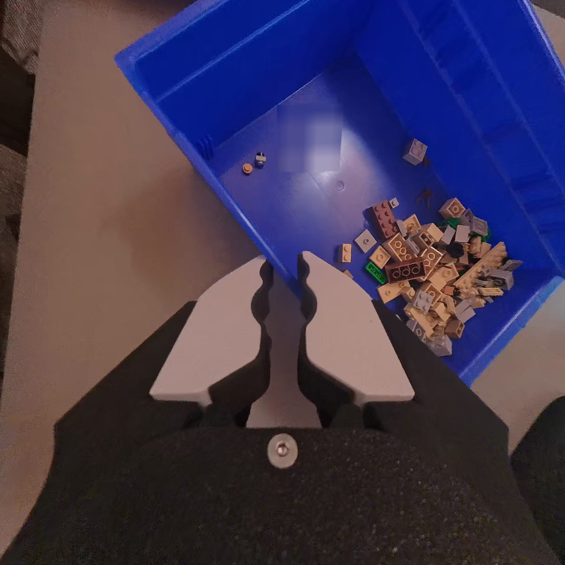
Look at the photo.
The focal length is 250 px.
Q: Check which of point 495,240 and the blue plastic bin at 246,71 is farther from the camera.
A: point 495,240
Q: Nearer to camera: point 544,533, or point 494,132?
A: point 494,132
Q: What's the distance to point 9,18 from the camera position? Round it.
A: 7 inches
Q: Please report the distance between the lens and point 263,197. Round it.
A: 9 inches
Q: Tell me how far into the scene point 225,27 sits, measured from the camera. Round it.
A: 5 inches
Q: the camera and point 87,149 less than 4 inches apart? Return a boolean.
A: false
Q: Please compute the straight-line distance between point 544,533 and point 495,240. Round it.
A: 13 inches
